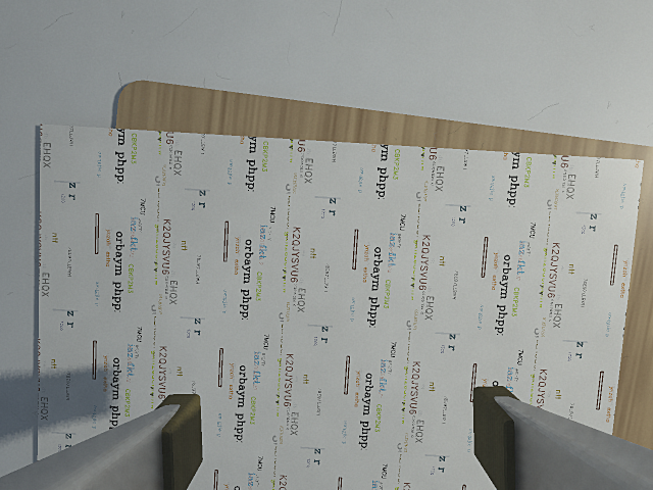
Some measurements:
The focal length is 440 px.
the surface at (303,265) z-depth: 22.3 cm
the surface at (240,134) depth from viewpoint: 21.8 cm
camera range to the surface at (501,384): 22.7 cm
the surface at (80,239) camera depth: 22.2 cm
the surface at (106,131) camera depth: 21.8 cm
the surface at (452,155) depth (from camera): 21.8 cm
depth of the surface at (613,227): 22.0 cm
